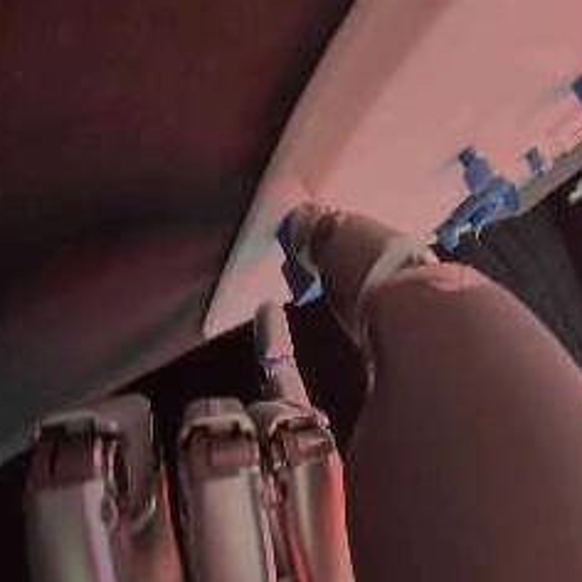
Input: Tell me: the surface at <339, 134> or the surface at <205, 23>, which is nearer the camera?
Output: I'd say the surface at <205, 23>.
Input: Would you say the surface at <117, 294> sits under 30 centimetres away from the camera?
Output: yep
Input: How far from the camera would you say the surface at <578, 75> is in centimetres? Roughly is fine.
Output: Around 11 centimetres.
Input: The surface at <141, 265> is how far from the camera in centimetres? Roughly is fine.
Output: Looks like 12 centimetres.
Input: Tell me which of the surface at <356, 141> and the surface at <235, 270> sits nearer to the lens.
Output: The surface at <356, 141> is closer to the camera.
